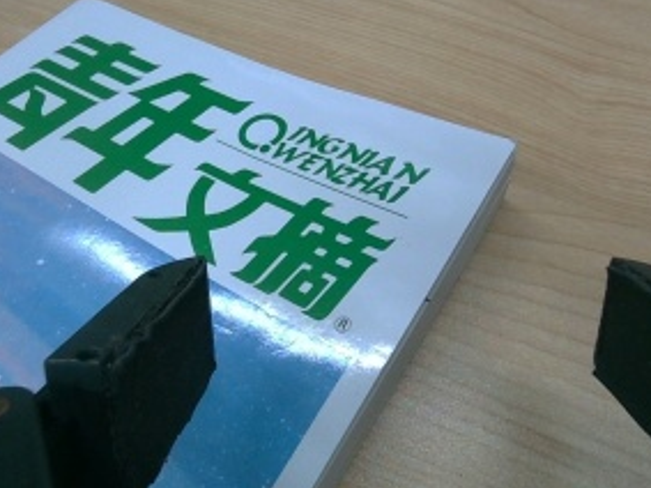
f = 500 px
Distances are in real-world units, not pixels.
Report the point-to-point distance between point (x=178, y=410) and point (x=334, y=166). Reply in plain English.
Roughly 8.6 centimetres.
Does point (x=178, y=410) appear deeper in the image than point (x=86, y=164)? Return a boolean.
False
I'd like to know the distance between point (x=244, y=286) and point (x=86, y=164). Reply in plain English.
I'd say 7.1 centimetres.
